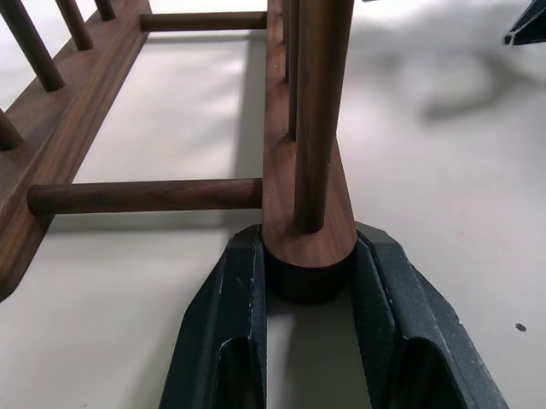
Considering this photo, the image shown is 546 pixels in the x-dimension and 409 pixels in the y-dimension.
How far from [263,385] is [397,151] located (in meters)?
0.100

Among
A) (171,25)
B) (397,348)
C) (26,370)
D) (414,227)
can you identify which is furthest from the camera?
(171,25)

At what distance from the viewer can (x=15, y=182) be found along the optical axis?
0.335 feet

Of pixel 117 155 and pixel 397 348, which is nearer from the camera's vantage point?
pixel 397 348

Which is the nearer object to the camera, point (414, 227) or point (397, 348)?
point (397, 348)

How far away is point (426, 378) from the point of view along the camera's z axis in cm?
6.0

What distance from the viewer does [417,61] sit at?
0.180 metres

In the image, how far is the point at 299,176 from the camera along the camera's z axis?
0.076 m

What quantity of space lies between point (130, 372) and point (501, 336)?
0.094 m

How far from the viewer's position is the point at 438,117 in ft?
0.483

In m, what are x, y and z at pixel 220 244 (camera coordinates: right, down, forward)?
(-0.017, 0.012, 0.105)

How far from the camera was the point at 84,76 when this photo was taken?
146mm

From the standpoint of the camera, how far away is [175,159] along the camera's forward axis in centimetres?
13.3

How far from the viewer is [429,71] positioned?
0.569 feet

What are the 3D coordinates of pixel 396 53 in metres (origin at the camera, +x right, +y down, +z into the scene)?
(0.068, -0.085, 0.187)

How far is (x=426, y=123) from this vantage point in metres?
0.144

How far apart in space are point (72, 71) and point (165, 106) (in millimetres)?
42

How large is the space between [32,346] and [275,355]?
0.206 ft

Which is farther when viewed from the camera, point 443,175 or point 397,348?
point 443,175

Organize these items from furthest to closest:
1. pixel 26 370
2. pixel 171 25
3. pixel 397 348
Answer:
pixel 171 25 > pixel 26 370 > pixel 397 348

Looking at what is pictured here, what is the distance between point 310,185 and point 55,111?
11.1 cm

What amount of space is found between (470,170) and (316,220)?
0.078 m

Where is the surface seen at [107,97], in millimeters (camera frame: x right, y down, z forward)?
(-79, -51, 158)
